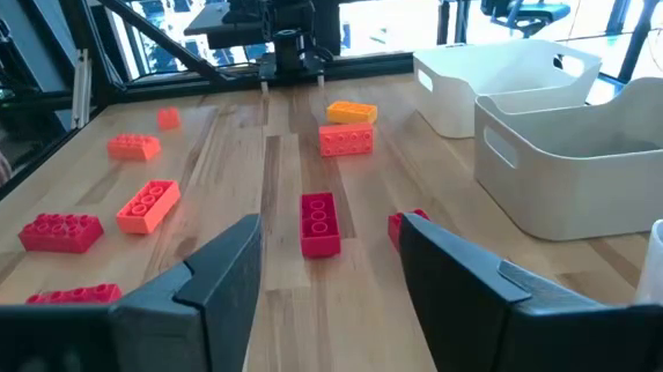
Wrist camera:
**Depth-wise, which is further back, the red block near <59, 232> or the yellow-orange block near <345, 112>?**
The yellow-orange block.

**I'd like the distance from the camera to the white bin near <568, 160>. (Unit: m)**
0.256 m.

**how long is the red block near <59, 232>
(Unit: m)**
0.072 m.

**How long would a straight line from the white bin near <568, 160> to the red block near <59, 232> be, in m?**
0.421 m.

